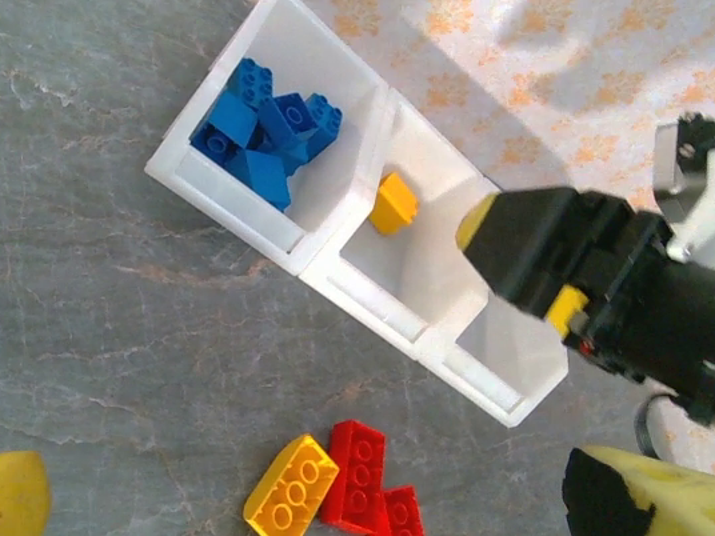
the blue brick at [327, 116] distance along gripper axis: 369 mm
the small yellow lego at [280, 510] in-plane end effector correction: 12 mm left; 171 mm down
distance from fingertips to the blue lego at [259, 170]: 291 mm
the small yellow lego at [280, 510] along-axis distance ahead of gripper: 139 mm
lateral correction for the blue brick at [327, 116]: right
